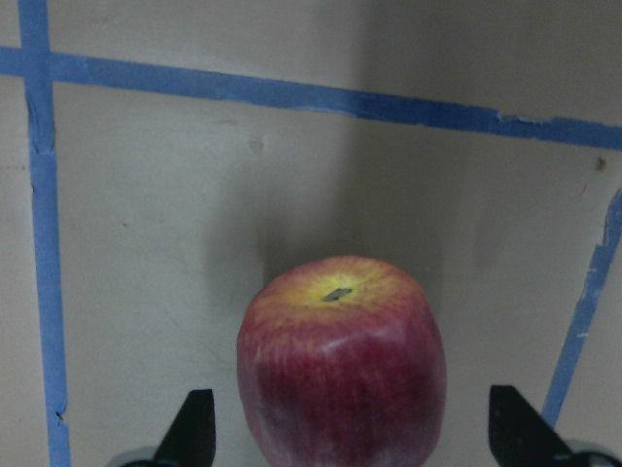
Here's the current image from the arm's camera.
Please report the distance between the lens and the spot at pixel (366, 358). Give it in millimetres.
134 mm
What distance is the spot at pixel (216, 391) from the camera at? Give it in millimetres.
212 mm
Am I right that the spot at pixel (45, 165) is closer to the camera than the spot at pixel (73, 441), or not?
yep
